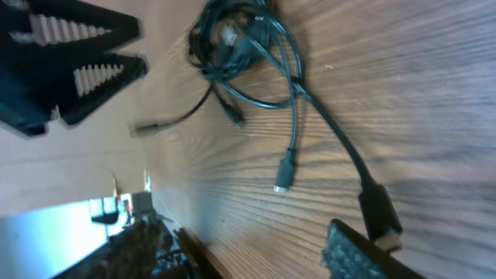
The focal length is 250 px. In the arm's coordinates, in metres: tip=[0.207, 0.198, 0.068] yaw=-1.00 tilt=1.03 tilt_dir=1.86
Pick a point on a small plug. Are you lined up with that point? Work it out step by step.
Small plug: at (284, 177)
Where the gripper would land, going straight down: (373, 187)
Gap right in the image ≈ -0.071 m
Gap up in the image ≈ -0.015 m (measured parallel to the ground, though from here the point appears above the landing spot)
Image right, in the arm's axes = (cos(yaw), sin(yaw)) = (cos(-1.00), sin(-1.00)) = (0.540, -0.841)
Image up, in the arm's axes = (-sin(yaw), cos(yaw)) = (0.841, 0.540)
Move = gap right * image right + gap up * image up = -0.071 * (0.540, -0.841) + (-0.015) * (0.841, 0.540) = (-0.051, 0.052) m
New position = tip + move = (0.207, 0.198) + (-0.051, 0.052) = (0.156, 0.250) m
Length of the move = sqrt((-0.051)^2 + 0.052^2) = 0.073 m
Lined up (within 0.02 m)? 0.073 >= 0.02, so no
